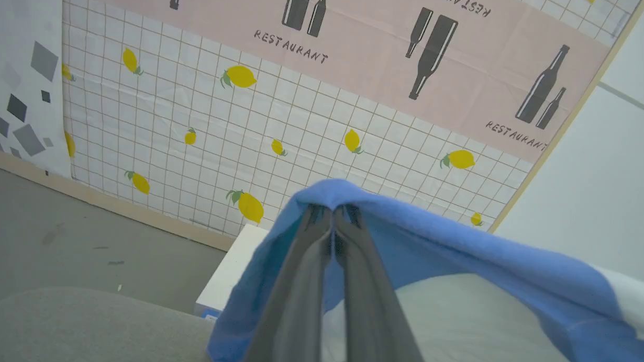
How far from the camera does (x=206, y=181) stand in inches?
29.88

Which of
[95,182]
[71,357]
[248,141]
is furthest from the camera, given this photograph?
[95,182]

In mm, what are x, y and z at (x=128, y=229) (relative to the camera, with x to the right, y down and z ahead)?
(-620, 156, 812)

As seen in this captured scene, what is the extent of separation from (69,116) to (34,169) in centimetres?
28.8

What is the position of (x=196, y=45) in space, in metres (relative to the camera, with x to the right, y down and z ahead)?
(-0.301, -0.326, 0.601)

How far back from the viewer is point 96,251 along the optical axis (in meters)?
0.716

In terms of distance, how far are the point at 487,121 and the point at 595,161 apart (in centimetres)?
49.9

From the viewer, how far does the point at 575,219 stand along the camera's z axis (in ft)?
2.977

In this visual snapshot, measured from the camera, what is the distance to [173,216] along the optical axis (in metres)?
0.826

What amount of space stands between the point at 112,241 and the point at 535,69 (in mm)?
1224

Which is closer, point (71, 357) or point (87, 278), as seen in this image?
point (71, 357)

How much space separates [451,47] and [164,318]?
0.716 metres

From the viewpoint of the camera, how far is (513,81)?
22.98 inches

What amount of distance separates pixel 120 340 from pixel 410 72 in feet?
2.227

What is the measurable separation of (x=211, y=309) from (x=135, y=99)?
0.570m

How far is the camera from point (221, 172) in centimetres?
74.2

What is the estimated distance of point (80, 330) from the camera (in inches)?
10.08

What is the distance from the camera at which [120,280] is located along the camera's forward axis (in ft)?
2.208

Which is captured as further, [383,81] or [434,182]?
[434,182]

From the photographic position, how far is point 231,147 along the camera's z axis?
0.706 m

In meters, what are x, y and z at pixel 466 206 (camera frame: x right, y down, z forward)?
(0.404, 0.072, 0.717)

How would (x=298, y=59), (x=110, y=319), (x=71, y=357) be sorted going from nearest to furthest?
(x=71, y=357)
(x=110, y=319)
(x=298, y=59)

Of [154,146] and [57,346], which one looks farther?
[154,146]
